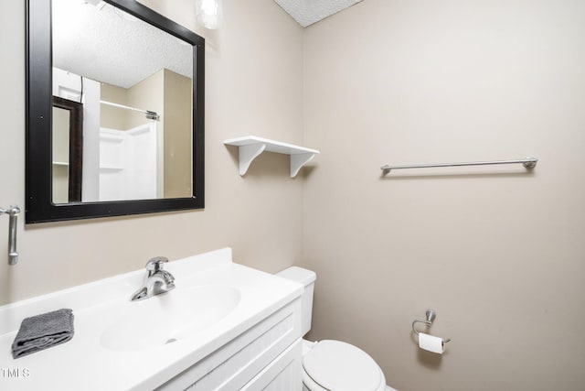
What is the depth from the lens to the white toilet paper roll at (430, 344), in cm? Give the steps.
Opposite edges: (417, 340), (443, 346)
Real size parallel to the image plane ~ 14.1 cm
Size in the image = sqrt((443 - 417)**2 + (346 - 340)**2) = 27 px
Focal length ~ 240 px
Distance = focal length * real size / size in the image = 240 * 14.1 / 27 = 125.3 cm
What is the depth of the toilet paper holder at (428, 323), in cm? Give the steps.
Opposite edges: (426, 310), (444, 343)
Real size parallel to the image plane ~ 20.8 cm
Size in the image = sqrt((444 - 426)**2 + (343 - 310)**2) = 38 px
Distance = focal length * real size / size in the image = 240 * 20.8 / 38 = 131.4 cm
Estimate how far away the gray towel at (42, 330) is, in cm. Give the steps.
Opposite edges: (12, 342), (74, 322)
Real size parallel to the image plane ~ 16.4 cm
Size in the image = sqrt((74 - 12)**2 + (342 - 322)**2) = 65 px
Distance = focal length * real size / size in the image = 240 * 16.4 / 65 = 60.6 cm
